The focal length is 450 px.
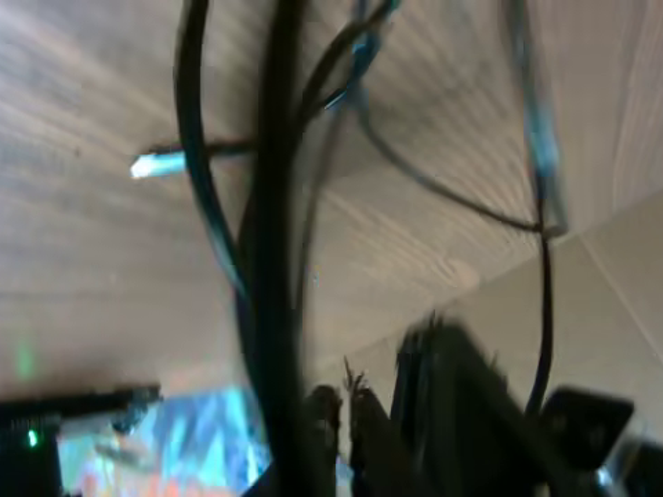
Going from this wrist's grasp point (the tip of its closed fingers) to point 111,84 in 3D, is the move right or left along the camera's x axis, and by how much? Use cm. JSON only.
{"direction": "left", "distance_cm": 8.7}

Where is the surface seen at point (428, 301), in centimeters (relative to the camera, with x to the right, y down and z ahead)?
(15.7, 8.5, 71.7)

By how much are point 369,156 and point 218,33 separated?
0.134 m

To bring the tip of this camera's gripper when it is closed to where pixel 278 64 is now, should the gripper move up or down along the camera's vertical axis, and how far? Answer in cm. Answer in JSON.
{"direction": "up", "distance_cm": 11.4}

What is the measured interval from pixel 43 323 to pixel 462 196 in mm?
340

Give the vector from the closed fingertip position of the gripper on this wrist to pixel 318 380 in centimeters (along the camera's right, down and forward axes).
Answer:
(-2.9, 23.8, 83.0)

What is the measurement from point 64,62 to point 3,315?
0.204 meters

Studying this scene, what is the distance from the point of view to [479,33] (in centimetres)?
22.2

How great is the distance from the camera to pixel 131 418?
0.535 metres

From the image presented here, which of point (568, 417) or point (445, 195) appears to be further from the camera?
point (445, 195)

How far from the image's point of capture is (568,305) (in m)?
0.696

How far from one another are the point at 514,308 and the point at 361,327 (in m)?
0.263

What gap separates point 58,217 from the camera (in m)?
0.229

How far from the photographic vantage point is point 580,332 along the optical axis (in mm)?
681

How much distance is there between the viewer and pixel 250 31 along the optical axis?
17.6 cm

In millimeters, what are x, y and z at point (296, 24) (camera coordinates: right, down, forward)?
(-14, -90, 180)

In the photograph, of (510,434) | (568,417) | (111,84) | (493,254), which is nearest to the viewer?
(510,434)

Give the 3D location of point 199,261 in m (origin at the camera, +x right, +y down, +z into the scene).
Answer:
(-0.094, 0.009, 0.324)

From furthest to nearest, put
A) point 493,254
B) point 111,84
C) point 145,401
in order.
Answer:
1. point 493,254
2. point 145,401
3. point 111,84

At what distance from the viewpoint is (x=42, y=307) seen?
0.300 meters

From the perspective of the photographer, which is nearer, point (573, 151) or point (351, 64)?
point (351, 64)

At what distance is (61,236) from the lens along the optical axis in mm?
243

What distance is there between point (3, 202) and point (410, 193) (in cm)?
25.8

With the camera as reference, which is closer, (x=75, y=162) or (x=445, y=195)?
(x=75, y=162)

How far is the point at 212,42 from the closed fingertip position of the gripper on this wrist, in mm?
146

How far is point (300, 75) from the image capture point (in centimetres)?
20.5

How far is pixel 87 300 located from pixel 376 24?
25.8 centimetres
